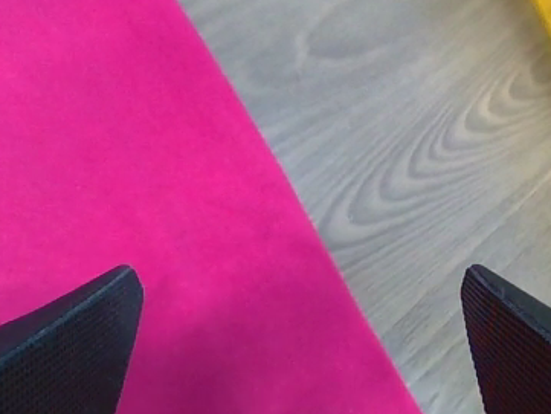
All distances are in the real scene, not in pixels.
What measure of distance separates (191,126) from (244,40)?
0.051 meters

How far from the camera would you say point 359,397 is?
21.4 cm

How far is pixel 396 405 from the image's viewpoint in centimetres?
21.8

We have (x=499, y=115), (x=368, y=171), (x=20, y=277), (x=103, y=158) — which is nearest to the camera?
(x=20, y=277)

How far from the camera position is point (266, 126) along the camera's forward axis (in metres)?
0.238

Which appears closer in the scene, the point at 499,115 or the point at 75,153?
the point at 75,153

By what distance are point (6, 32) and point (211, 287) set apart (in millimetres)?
108

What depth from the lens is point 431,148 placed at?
10.56 inches

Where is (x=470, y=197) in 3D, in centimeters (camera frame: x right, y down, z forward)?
(9.0, -0.4, 26.9)

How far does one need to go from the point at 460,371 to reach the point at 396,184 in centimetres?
8.2

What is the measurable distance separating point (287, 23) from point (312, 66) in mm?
22

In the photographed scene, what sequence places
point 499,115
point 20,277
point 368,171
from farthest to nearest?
1. point 499,115
2. point 368,171
3. point 20,277

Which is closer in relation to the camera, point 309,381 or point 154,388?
point 154,388

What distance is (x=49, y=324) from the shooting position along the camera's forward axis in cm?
10.7

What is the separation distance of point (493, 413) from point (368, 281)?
11.3 cm

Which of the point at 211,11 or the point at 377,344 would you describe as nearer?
the point at 377,344

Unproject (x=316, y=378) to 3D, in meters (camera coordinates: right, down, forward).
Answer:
(0.015, 0.060, 0.210)

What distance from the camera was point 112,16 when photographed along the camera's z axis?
0.223 metres

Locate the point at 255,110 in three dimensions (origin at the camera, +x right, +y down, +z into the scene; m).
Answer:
(-0.007, -0.038, 0.239)

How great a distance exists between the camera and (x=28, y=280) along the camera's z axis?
0.184m

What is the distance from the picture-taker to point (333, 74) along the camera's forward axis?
10.24 inches

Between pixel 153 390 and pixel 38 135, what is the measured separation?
0.292 feet

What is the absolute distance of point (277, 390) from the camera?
20.3cm
